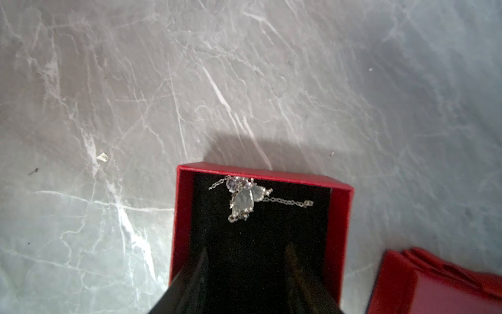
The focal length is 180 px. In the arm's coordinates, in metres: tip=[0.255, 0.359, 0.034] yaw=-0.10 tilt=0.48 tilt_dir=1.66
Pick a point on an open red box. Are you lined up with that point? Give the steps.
Open red box: at (343, 217)
Going straight down, the gripper lands at: (249, 239)
Offset right in the image ≈ 0.048 m
Offset up in the image ≈ 0.021 m
Image right, in the arm's axes = (cos(yaw), sin(yaw)) = (cos(-0.10), sin(-0.10)) = (0.995, -0.100)
Image up, in the arm's axes = (-sin(yaw), cos(yaw)) = (0.100, 0.995)
Move = offset right * image right + offset up * image up = 0.048 * (0.995, -0.100) + 0.021 * (0.100, 0.995) = (0.050, 0.016) m
Goal = tip + move = (0.255, 0.359) + (0.050, 0.016) = (0.305, 0.375) m
Length of the move = sqrt(0.050^2 + 0.016^2) = 0.052 m
Lined up (within 0.02 m)? 0.052 >= 0.02, so no
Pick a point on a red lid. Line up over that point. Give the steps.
Red lid: at (434, 285)
Going straight down, the gripper lands at: (249, 239)
Offset right in the image ≈ 0.096 m
Offset up in the image ≈ -0.012 m
Image right, in the arm's axes = (cos(yaw), sin(yaw)) = (cos(-0.10), sin(-0.10)) = (0.995, -0.100)
Image up, in the arm's axes = (-sin(yaw), cos(yaw)) = (0.100, 0.995)
Move = offset right * image right + offset up * image up = 0.096 * (0.995, -0.100) + (-0.012) * (0.100, 0.995) = (0.094, -0.022) m
Goal = tip + move = (0.255, 0.359) + (0.094, -0.022) = (0.349, 0.337) m
Length of the move = sqrt(0.094^2 + (-0.022)^2) = 0.097 m
Already lined up (within 0.02 m)? 0.097 >= 0.02, so no
